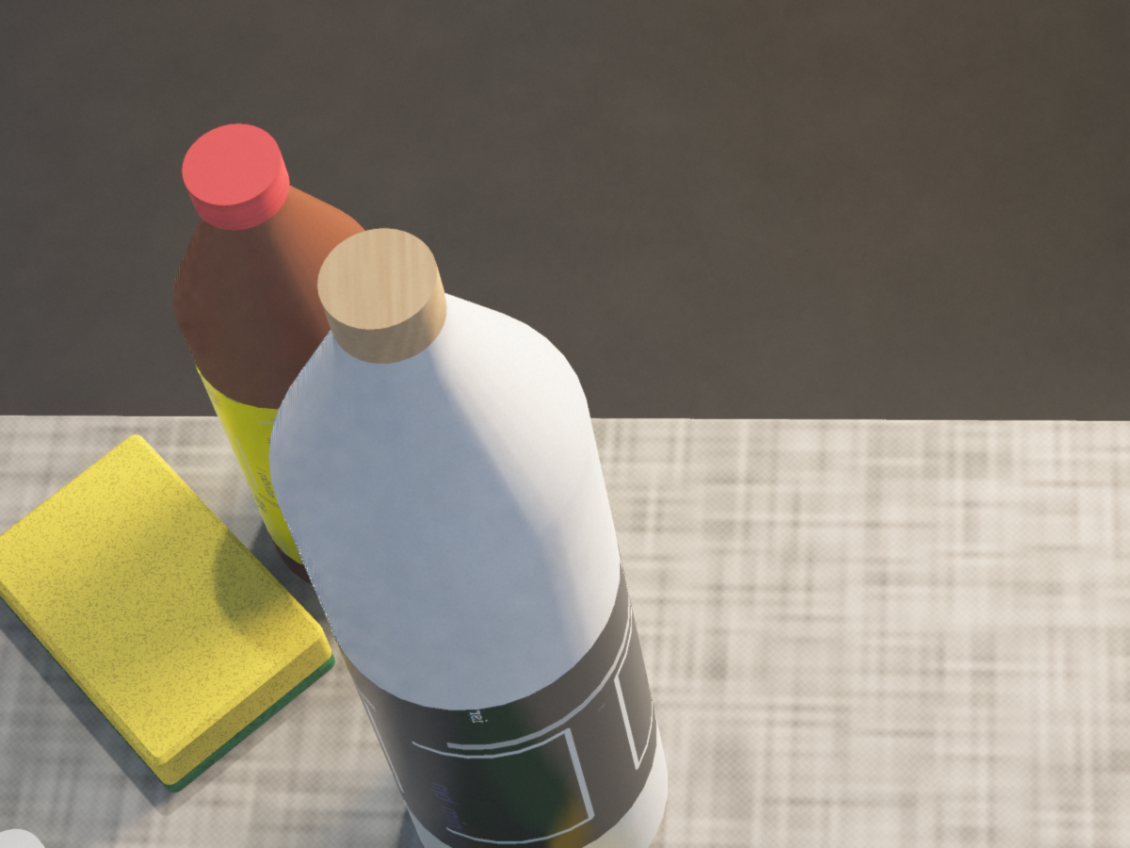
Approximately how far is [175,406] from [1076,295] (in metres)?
0.64

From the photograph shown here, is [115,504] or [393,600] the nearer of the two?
[393,600]

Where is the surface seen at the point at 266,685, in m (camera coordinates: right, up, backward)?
(-0.102, -0.090, -0.971)

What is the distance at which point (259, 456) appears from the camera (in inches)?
36.84

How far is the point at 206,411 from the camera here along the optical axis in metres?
2.01

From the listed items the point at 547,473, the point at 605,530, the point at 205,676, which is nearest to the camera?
the point at 547,473

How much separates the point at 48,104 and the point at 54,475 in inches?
46.01

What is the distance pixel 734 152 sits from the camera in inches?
81.44

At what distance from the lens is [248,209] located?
842mm

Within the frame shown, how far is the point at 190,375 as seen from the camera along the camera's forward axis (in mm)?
2025

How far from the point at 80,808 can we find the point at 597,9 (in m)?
1.27

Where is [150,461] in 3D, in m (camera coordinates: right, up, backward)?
(-0.150, -0.013, -1.019)

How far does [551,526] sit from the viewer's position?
0.75m

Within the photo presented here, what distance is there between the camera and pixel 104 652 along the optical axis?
980 millimetres

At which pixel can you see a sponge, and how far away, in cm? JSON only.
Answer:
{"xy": [158, 612], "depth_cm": 98.6}

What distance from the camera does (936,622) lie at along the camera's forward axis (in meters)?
0.98

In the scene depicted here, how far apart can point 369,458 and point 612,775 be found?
0.650 ft

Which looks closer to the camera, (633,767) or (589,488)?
(589,488)
